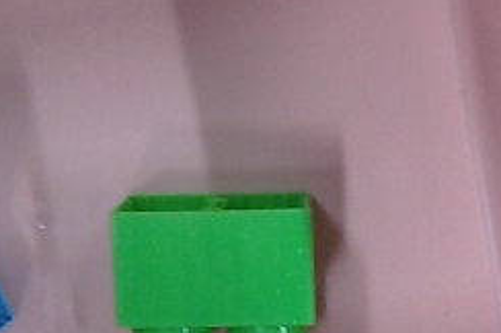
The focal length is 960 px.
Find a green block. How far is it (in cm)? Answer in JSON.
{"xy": [206, 262], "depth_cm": 29.9}
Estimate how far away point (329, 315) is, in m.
0.335
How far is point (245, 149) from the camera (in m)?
0.328
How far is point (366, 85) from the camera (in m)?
0.324
